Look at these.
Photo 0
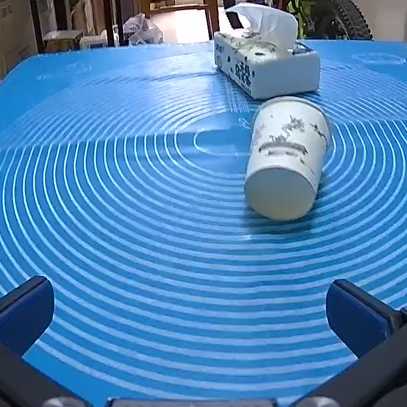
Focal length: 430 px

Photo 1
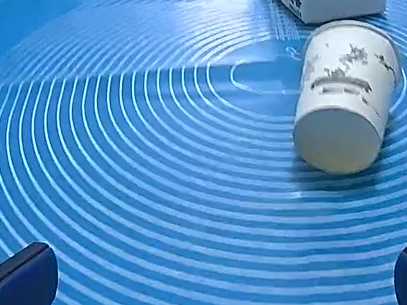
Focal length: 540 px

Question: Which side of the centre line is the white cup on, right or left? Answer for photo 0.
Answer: right

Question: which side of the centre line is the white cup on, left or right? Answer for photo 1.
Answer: right

